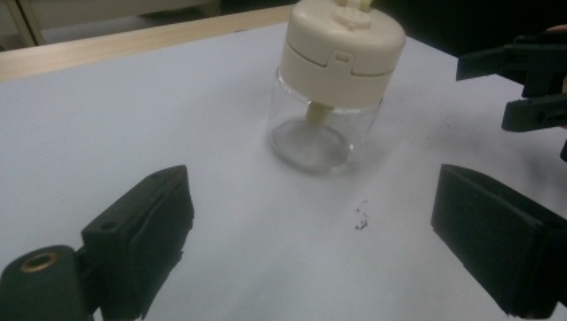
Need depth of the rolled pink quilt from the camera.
I can't find the rolled pink quilt in this picture.
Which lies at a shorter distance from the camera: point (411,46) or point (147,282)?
Comparing how far point (411,46) and point (147,282) are from the camera, the nearer is point (147,282).
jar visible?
Yes
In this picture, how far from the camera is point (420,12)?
The depth of point (420,12) is 608 mm.
